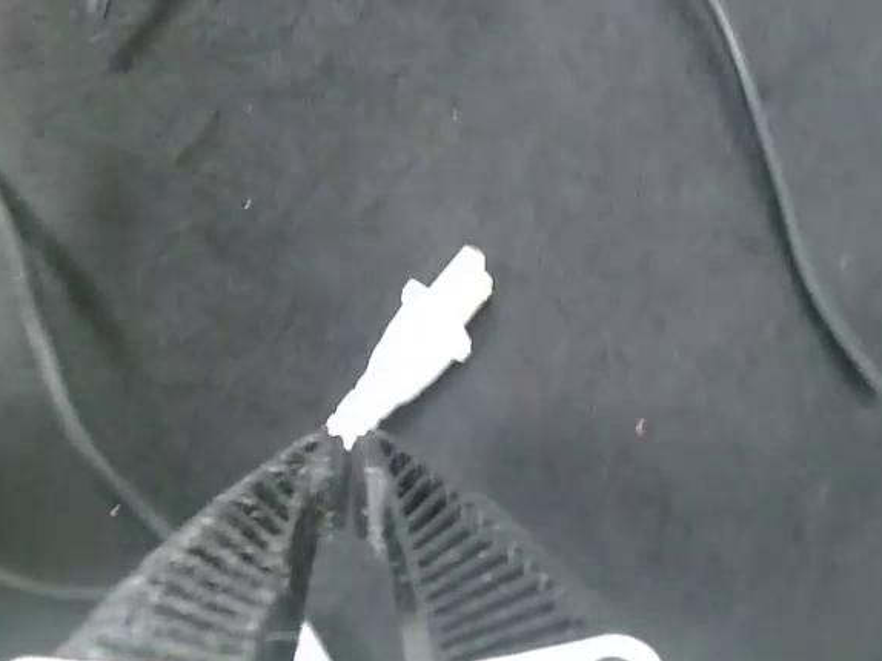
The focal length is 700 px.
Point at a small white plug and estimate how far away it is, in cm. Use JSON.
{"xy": [421, 346], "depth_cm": 16.7}
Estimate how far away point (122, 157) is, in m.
0.171
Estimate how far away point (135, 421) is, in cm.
17.2
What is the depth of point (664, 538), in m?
0.175
